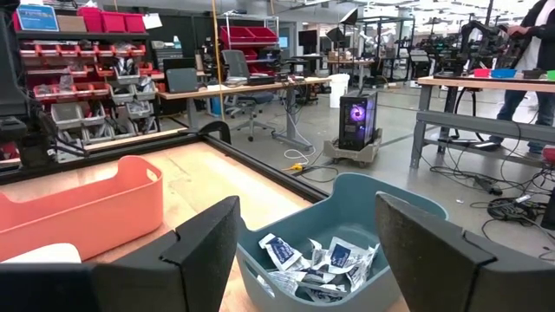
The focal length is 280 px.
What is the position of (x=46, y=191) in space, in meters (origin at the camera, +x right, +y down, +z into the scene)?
(-0.447, 0.065, 0.533)

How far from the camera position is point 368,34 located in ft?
17.750

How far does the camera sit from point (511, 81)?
182.3 centimetres

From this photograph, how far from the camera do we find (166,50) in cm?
381.2

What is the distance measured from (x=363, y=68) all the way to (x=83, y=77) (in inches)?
193.73

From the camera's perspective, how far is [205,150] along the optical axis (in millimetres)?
733

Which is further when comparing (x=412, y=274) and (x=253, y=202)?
(x=253, y=202)

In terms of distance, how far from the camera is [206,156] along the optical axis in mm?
689

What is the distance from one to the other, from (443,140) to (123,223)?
2.979 m

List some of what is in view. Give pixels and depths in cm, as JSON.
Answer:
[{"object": "teal tray", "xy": [347, 217], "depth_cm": 38.5}]

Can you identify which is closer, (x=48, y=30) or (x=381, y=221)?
(x=381, y=221)

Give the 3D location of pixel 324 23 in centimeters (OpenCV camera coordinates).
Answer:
(92.7, -267.1, 551.9)

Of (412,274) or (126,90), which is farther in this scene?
(126,90)

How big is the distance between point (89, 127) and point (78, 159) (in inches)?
71.31

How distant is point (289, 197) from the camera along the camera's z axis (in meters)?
0.485

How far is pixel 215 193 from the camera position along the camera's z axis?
50.6 cm

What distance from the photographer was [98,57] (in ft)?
6.802

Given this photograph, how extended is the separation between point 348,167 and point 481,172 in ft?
3.950
